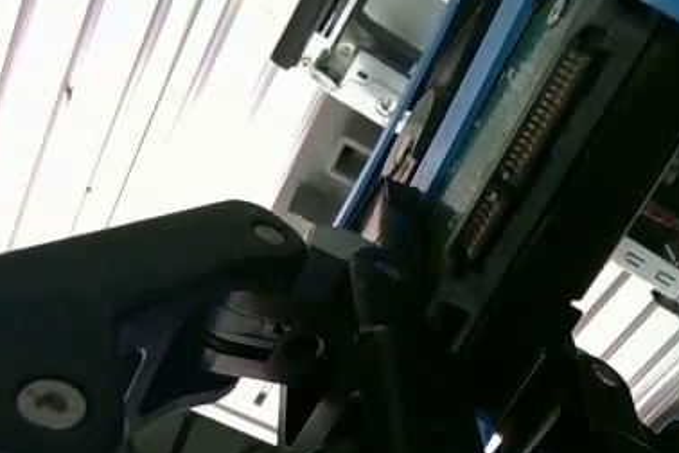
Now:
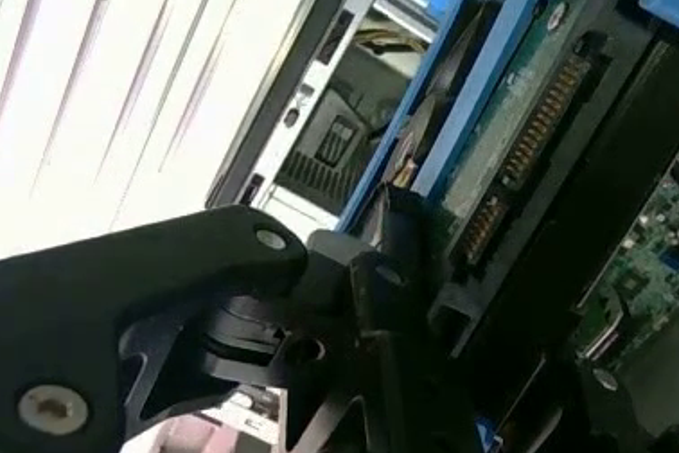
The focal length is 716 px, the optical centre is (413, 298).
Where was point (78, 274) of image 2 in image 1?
on the gripper
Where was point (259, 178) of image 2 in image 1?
out of view
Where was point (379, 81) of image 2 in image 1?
out of view
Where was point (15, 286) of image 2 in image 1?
on the gripper
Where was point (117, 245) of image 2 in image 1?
on the gripper
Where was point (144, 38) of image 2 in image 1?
out of view
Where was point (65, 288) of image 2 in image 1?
on the gripper
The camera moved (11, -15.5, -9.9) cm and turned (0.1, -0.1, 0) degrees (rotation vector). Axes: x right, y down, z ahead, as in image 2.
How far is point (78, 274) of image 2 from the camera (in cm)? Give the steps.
Match in image 1: it moves with the camera, so can't triangulate
Depth by eye ≈ 8.4 cm
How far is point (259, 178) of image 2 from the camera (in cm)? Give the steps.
Match in image 1: out of view, so can't triangulate
Depth by eye ≈ 35.9 cm
